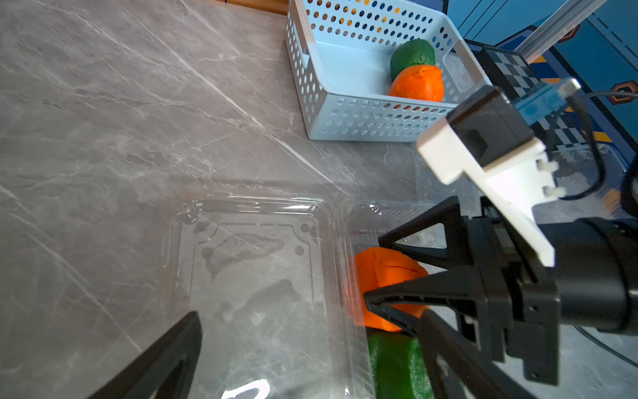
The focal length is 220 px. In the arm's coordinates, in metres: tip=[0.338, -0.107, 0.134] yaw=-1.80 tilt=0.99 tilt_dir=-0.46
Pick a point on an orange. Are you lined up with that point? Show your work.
Orange: pixel (417, 83)
Spot straight below the gripper: (270, 322)
Offset right in the picture ≈ 0.173 m
Offset up in the picture ≈ 0.276 m
Picture right, in the arm's axes = (cos(yaw), sin(yaw)) = (cos(-1.80), sin(-1.80)) = (-0.227, -0.974)
Picture up, in the arm's axes = (-sin(yaw), cos(yaw)) = (0.974, -0.227)
Move = offset right × picture right + offset up × picture up = 0.173 × (-0.227, -0.974) + 0.276 × (0.974, -0.227) = (0.230, -0.231) m
New position = tip + move = (0.338, -0.107) + (0.230, -0.231) = (0.568, -0.338) m
Distance to move = √(0.230² + (-0.231)²) = 0.326 m
Lined up (within 0.02 m)? 0.326 ≥ 0.02, so no
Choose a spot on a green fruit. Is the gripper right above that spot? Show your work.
Green fruit: pixel (415, 53)
Spot straight below the gripper: (270, 322)
Offset right in the picture ≈ 0.190 m
Offset up in the picture ≈ 0.352 m
Picture right, in the arm's axes = (cos(yaw), sin(yaw)) = (cos(-1.80), sin(-1.80)) = (-0.227, -0.974)
Picture up, in the arm's axes = (-sin(yaw), cos(yaw)) = (0.974, -0.227)
Move = offset right × picture right + offset up × picture up = 0.190 × (-0.227, -0.974) + 0.352 × (0.974, -0.227) = (0.300, -0.265) m
New position = tip + move = (0.338, -0.107) + (0.300, -0.265) = (0.638, -0.372) m
Distance to move = √(0.300² + (-0.265)²) = 0.400 m
Lined up (within 0.02 m)? 0.400 ≥ 0.02, so no
